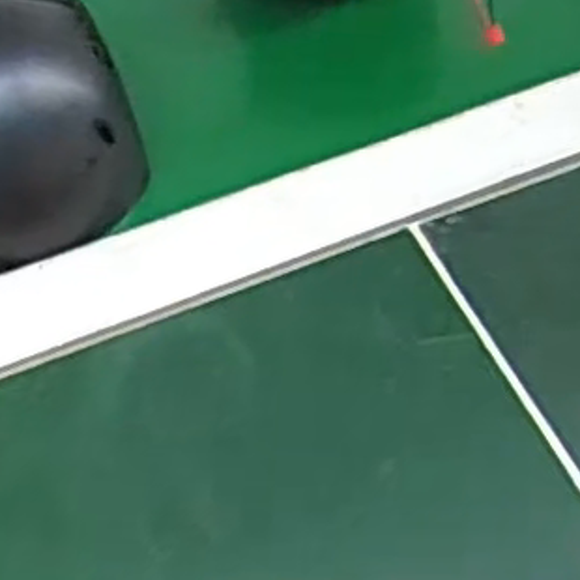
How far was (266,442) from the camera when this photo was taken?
38.8 cm

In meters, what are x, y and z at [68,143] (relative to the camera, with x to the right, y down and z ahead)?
(-0.080, -0.053, 0.444)

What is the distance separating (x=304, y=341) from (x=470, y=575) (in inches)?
3.91

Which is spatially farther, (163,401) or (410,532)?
(163,401)

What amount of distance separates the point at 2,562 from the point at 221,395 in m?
0.085

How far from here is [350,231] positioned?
437 millimetres

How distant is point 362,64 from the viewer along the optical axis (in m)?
0.555

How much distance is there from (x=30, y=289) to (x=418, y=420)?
147mm

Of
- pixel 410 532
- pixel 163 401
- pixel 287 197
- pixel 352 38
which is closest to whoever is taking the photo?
pixel 410 532

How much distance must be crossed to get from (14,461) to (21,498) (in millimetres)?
14

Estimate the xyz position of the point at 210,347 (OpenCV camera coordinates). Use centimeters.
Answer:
(-2.7, 1.9, 41.2)

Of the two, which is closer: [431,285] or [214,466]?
[214,466]

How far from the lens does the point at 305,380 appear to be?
400 millimetres

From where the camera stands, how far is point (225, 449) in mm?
388

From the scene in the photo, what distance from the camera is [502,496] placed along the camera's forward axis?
0.369 meters

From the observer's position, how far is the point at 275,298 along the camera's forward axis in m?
0.422

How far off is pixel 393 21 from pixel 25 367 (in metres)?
0.241

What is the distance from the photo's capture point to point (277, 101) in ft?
1.856

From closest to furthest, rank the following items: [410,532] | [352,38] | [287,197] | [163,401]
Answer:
[410,532] → [163,401] → [287,197] → [352,38]

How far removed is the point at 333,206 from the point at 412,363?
0.073 metres

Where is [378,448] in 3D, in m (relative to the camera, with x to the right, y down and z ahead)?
(0.028, 0.050, 0.383)

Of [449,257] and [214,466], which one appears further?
[449,257]

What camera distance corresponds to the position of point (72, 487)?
1.260 ft
